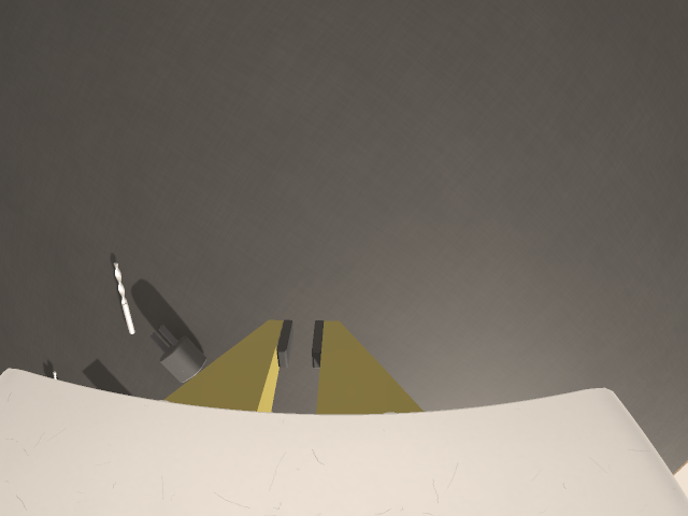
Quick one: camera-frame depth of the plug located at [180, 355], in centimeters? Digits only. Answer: 22.6
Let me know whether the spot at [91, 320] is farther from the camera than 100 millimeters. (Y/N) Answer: Y
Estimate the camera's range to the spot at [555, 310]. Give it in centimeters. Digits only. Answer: 22.9
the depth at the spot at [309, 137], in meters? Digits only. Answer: 0.193
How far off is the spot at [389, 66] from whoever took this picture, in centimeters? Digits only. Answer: 17.6
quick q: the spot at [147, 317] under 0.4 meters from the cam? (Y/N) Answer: Y
